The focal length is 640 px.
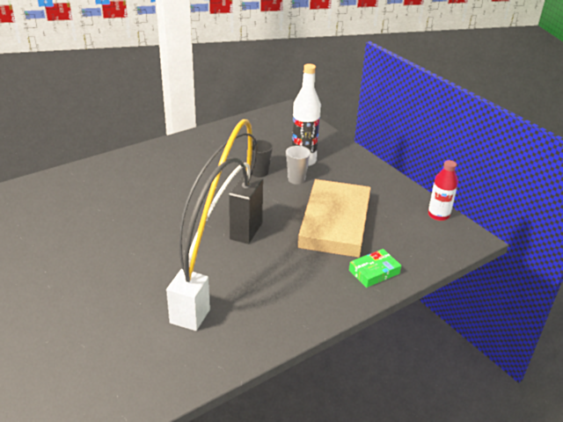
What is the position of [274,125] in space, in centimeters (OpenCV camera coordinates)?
(-2.2, -28.3, 210.7)

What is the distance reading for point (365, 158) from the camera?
1.958 m

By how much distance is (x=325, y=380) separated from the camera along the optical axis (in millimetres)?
2239

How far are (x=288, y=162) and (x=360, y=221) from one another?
295 millimetres

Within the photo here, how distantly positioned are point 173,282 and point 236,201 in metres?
0.291

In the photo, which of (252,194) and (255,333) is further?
(252,194)

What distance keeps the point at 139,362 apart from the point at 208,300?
0.200 meters

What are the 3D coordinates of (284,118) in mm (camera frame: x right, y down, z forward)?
(10, -312, 2148)

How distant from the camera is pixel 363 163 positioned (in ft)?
6.355

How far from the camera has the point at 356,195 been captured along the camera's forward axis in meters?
1.727

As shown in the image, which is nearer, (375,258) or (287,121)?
(375,258)

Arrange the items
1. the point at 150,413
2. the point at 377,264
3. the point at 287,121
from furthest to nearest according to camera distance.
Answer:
1. the point at 287,121
2. the point at 377,264
3. the point at 150,413

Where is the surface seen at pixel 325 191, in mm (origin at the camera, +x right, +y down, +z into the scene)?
(121, -54, 1738)

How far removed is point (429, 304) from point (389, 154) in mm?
620

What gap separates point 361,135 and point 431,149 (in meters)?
0.379

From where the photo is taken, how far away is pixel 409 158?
2.356 m

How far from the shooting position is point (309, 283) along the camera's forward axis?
149.9 cm

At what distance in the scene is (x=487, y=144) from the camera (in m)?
2.029

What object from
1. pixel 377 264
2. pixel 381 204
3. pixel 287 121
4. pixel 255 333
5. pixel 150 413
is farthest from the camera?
pixel 287 121

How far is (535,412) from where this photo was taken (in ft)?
7.087

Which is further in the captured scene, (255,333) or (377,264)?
(377,264)

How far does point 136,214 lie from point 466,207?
1.137 meters

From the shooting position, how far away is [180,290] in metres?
1.318
